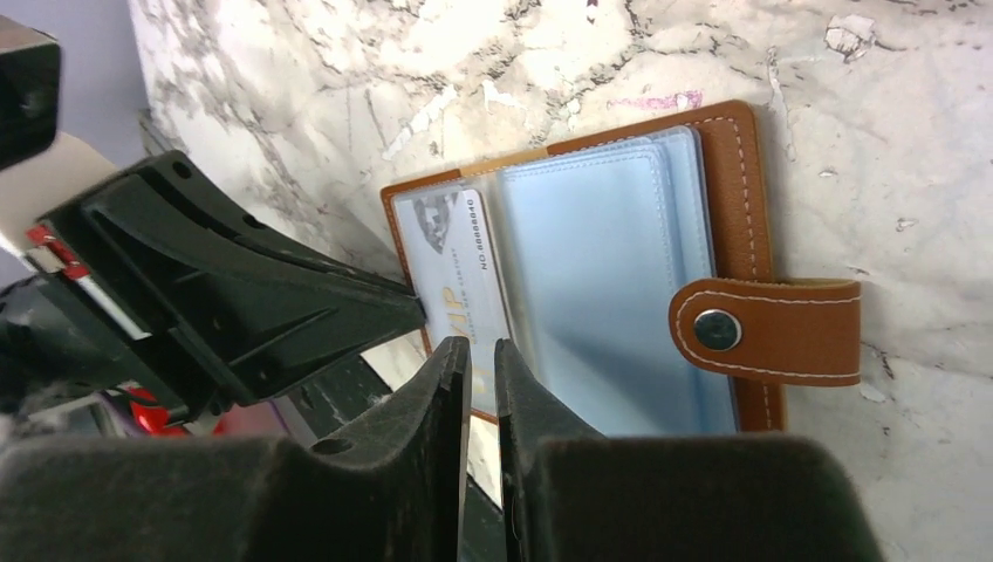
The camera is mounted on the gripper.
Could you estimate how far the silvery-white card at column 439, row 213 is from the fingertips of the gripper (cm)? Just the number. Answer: 6.3
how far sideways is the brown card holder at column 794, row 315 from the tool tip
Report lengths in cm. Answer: right 6.5
